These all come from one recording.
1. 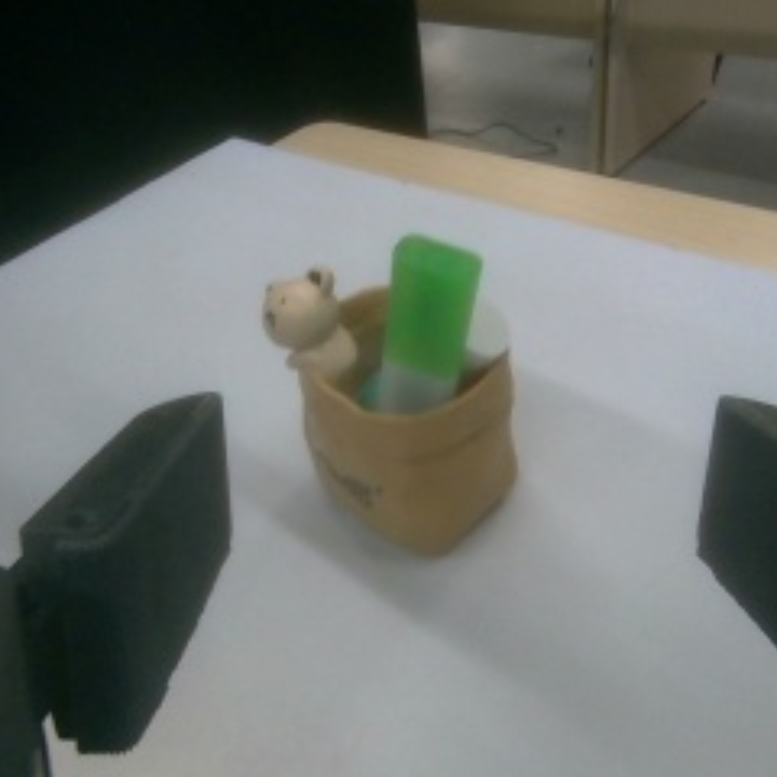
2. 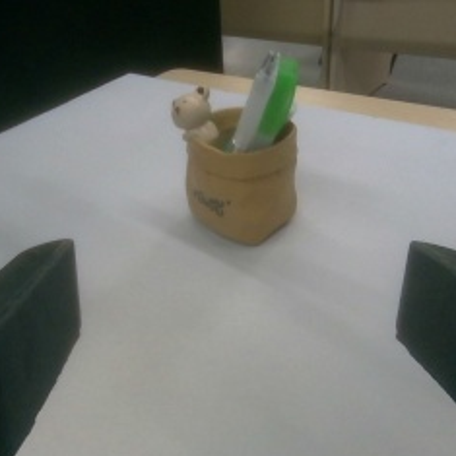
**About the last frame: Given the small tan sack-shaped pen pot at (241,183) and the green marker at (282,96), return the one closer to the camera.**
the green marker

